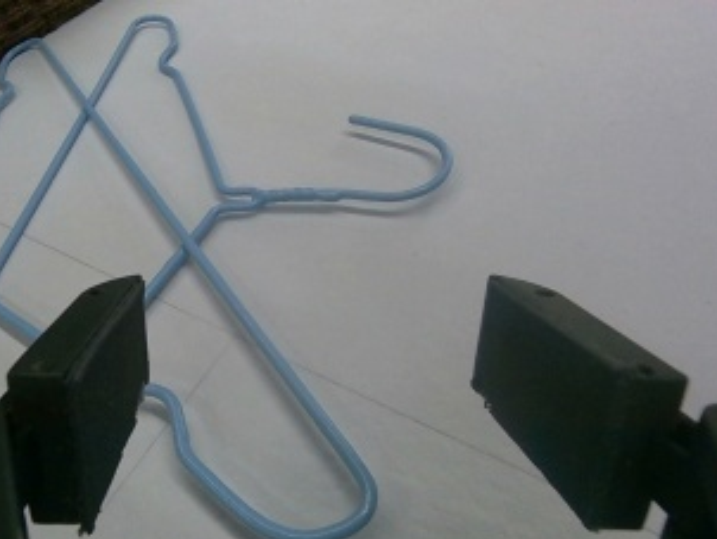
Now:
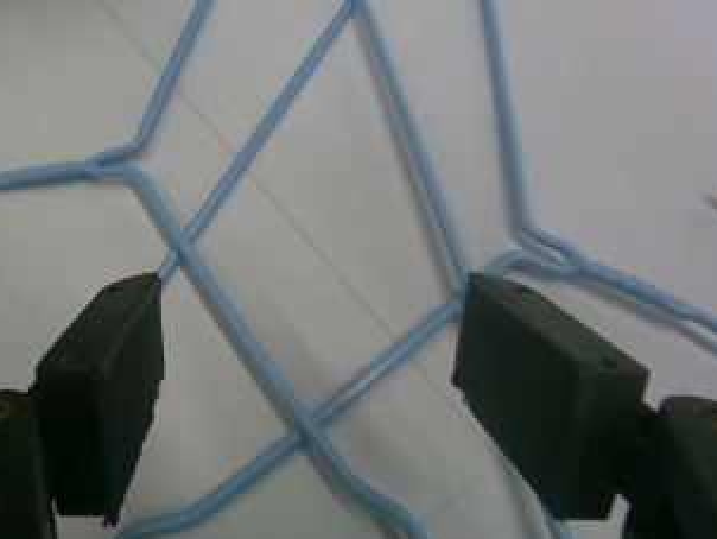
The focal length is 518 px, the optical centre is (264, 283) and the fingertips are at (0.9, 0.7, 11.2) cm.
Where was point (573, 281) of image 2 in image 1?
[264, 209]
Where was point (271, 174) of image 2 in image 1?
[41, 231]
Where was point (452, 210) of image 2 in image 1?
[172, 200]
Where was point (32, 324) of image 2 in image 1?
out of view
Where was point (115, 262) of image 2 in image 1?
out of view
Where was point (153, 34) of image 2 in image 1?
out of view
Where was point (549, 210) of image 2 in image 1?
[237, 173]
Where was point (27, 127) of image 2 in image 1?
out of view
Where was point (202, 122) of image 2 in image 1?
out of view
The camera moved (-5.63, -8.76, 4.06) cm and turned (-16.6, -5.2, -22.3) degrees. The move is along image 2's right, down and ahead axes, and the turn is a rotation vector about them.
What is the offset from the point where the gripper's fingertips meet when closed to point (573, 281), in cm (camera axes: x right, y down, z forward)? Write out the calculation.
In image 1: (264, 209)
Lens distortion: small
With the camera's turn undone = (264, 209) rotated by (16.6, 5.2, 22.3) degrees = (374, 63)
Disparity in y = 63 - 281 = -218 px
Pixels from centre = 63 - 283 = -220 px
Depth = (focal length · move down - pixels from centre · move ahead) / disparity = (518 · (-8.76) - (-220) · 4.06) / (-218) = (-4537.68 - (-893.2)) / (-218) = -3644.48 / (-218) = 16.7 cm
Right of the camera = (x - centre x) · depth / focal length = (573 - 264) · 16.7 / 518 = 10.0 cm
Down from the camera = (y - centre y) · depth / focal length = (281 - 283) · 16.7 / 518 = -0.1 cm
From the fingertips = (right, down, depth) - fingertips = (10.0, -0.1, 16.7) - (0.9, 0.7, 11.2) = (9.1, -0.8, 5.5) cm
If I closed now, would that point be between the fingertips? no
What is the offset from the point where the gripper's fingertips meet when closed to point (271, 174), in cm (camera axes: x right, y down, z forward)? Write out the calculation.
In image 1: (41, 231)
Lens distortion: small
With the camera's turn undone = (41, 231) rotated by (16.6, 5.2, 22.3) degrees = (144, -2)
Disparity in y = -2 - 174 = -176 px
Pixels from centre = -2 - 283 = -285 px
Depth = (focal length · move down - pixels from centre · move ahead) / disparity = (518 · (-8.76) - (-285) · 4.06) / (-176) = (-4537.68 - (-1157.1)) / (-176) = -3380.58 / (-176) = 19.2 cm
Right of the camera = (x - centre x) · depth / focal length = (271 - 264) · 19.2 / 518 = 0.3 cm
Down from the camera = (y - centre y) · depth / focal length = (174 - 283) · 19.2 / 518 = -4.0 cm
From the fingertips = (right, down, depth) - fingertips = (0.3, -4.0, 19.2) - (0.9, 0.7, 11.2) = (-0.6, -4.7, 8.0) cm
If I closed now, would that point be between the fingertips? no
